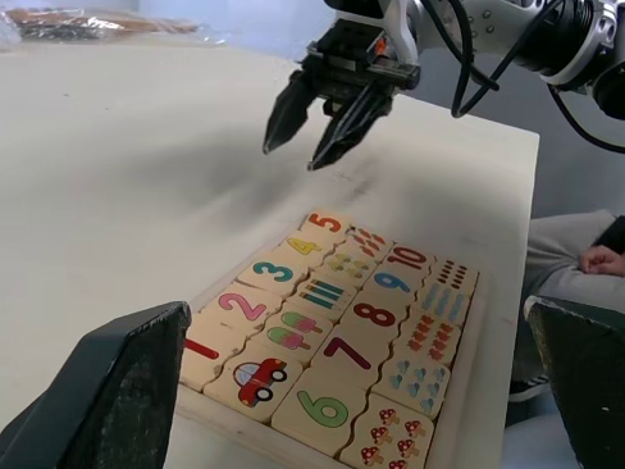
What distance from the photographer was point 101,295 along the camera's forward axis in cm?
22.8

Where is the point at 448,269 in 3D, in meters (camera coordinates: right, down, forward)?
(0.085, 0.022, 0.314)

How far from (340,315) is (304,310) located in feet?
0.059

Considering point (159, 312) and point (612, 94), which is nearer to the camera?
point (159, 312)

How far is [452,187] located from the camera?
46.7 cm

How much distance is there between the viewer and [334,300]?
0.849 ft

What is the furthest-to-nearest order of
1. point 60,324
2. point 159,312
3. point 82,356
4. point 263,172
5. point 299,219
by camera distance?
point 263,172 → point 299,219 → point 60,324 → point 159,312 → point 82,356

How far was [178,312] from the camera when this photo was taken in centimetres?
9.4

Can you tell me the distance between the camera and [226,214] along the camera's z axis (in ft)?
1.070

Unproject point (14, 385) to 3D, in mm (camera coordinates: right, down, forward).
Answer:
(-105, 53, 174)

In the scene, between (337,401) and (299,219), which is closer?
(337,401)

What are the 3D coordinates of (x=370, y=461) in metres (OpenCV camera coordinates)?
(0.021, 0.081, 0.175)

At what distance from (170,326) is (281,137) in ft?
0.941

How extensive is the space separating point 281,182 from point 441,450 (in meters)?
0.250

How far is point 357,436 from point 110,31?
2.373 ft

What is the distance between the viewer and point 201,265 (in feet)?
0.874

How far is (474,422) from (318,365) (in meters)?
0.069

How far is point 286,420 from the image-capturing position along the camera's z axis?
184mm

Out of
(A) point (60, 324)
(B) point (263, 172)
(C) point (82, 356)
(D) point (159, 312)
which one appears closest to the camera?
(C) point (82, 356)

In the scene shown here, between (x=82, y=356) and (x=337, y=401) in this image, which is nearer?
(x=82, y=356)

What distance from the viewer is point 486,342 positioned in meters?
0.259

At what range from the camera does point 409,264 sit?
310 mm

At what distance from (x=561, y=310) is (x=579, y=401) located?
0.66 inches
